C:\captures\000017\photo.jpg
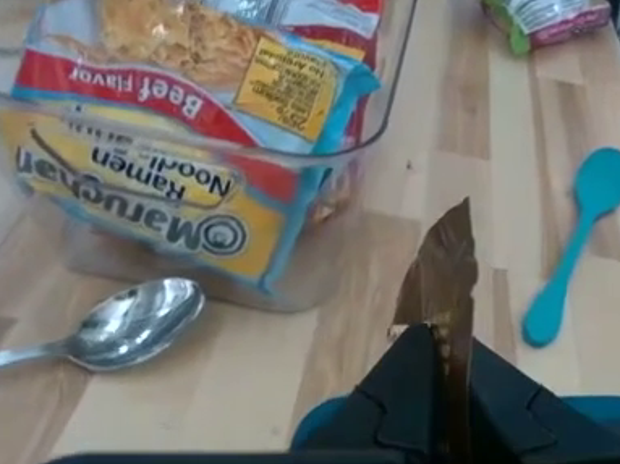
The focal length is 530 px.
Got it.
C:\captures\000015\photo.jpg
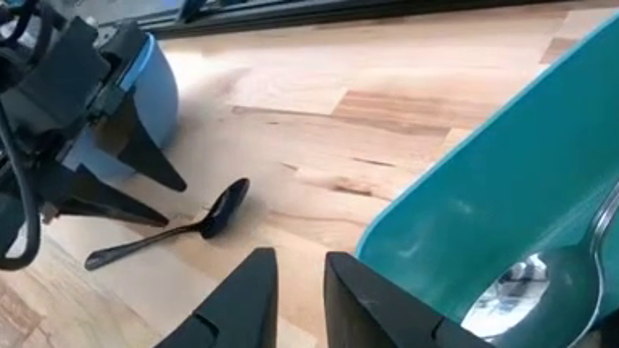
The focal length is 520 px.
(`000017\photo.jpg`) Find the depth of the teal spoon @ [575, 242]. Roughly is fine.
Around 30 cm.
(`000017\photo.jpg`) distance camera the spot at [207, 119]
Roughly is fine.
Around 22 cm.
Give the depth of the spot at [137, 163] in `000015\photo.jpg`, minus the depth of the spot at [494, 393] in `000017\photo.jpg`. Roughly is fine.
29 cm.
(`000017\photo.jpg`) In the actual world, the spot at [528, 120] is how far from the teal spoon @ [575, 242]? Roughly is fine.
Around 14 cm.
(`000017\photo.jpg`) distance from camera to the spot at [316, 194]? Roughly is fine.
Around 25 cm.
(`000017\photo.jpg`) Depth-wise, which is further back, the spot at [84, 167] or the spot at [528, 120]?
The spot at [528, 120].
